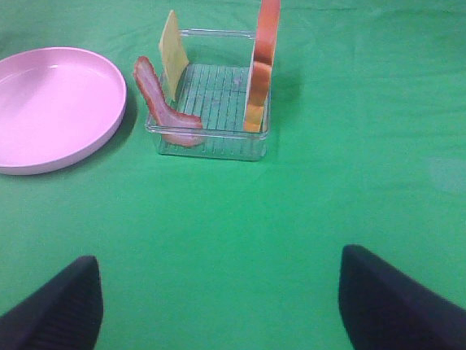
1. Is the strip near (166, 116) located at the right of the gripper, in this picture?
no
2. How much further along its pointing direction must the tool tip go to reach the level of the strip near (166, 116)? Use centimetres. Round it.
roughly 35 cm
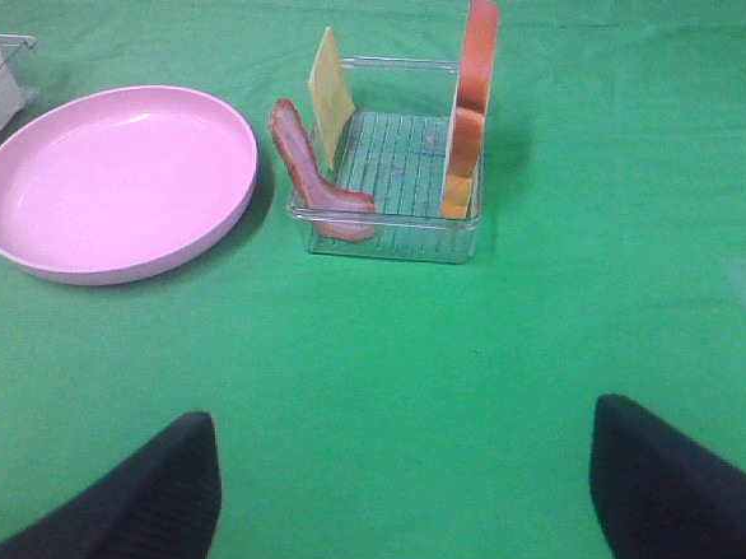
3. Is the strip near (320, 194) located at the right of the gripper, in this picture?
no
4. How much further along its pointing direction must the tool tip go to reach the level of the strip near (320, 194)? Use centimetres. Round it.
roughly 35 cm
